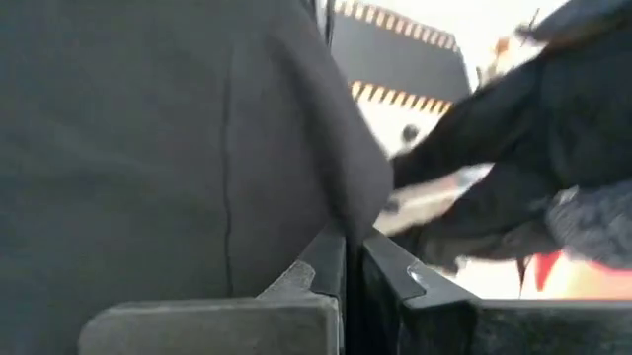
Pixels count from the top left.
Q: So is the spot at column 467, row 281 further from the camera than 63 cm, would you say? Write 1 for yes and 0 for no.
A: 1
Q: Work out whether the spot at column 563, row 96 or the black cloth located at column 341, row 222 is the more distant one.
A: Looks like the spot at column 563, row 96.
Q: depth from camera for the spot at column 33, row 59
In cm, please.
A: 16.2 cm from the camera.
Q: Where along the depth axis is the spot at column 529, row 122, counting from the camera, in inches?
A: Estimated at 23.0 in.
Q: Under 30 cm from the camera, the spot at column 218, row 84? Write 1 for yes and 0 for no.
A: 1
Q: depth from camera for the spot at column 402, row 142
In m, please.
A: Somewhere near 1.538 m.
